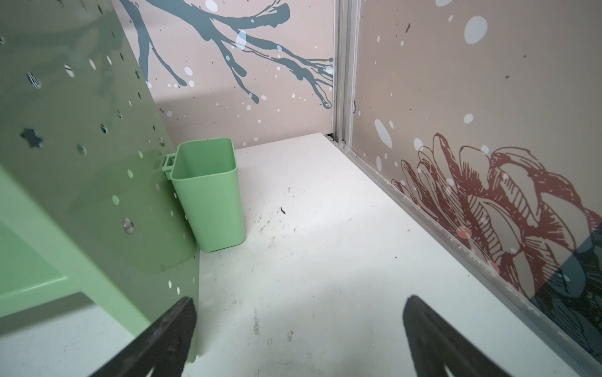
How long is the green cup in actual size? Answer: 129mm.
